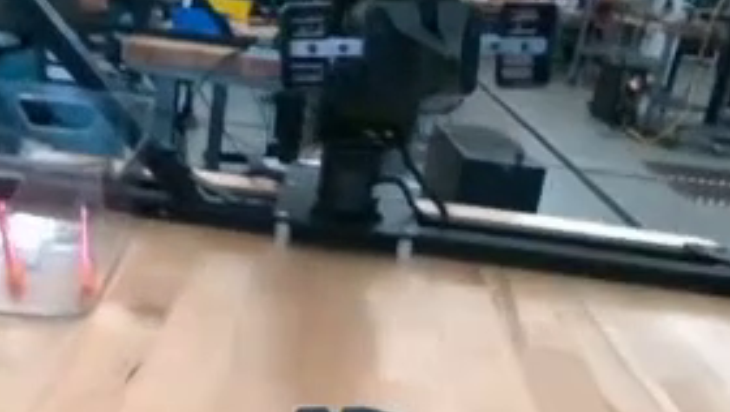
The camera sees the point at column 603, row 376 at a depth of 57.7 cm.
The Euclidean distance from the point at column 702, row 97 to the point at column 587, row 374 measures 548.0 cm.
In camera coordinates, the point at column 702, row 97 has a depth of 565.3 cm.
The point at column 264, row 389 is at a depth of 48.4 cm.
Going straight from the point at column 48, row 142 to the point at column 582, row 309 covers 46.6 cm.
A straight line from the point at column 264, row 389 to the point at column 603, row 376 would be 23.6 cm long.
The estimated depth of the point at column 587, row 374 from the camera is 57.8 cm.
